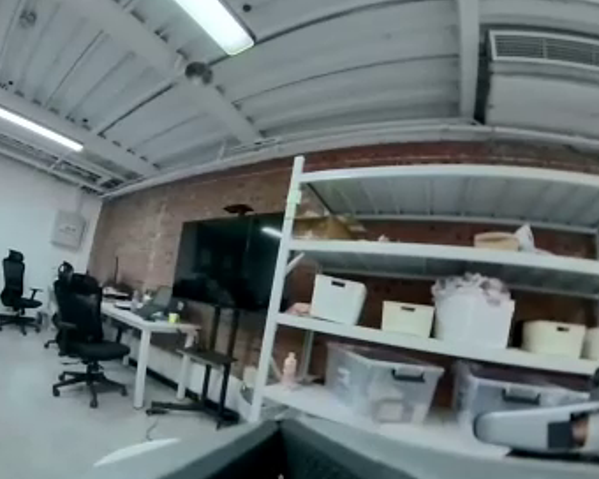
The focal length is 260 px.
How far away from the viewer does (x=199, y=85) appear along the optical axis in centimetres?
165.4

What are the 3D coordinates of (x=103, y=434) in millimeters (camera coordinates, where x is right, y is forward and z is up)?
(-1206, 1096, -1158)

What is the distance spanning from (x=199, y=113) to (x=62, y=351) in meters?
2.518

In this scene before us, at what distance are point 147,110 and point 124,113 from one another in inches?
9.41

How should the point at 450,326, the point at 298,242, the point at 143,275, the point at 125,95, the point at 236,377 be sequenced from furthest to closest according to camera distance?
the point at 143,275, the point at 125,95, the point at 236,377, the point at 298,242, the point at 450,326

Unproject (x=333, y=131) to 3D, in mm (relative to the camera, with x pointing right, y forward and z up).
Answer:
(288, 2203, 898)

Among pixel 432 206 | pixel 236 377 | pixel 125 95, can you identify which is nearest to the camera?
pixel 432 206

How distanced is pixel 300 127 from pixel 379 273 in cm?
165.9

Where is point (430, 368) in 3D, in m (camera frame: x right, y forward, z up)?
(0.602, 1.049, -0.554)

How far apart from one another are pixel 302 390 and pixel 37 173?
16.196ft

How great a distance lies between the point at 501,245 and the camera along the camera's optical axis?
3.577 ft

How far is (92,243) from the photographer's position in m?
3.904

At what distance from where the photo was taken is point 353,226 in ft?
5.063

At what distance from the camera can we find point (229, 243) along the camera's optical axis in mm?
1895

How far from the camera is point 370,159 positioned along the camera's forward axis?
214.2 centimetres

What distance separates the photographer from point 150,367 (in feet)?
7.918

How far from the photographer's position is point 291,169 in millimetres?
2444

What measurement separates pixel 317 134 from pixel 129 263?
111.55 inches

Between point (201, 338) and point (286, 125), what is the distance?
222.0 cm

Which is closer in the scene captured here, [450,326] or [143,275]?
[450,326]

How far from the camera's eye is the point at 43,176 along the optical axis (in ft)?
10.576

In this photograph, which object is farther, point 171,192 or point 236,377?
point 171,192

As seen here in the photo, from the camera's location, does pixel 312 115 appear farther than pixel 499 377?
Yes
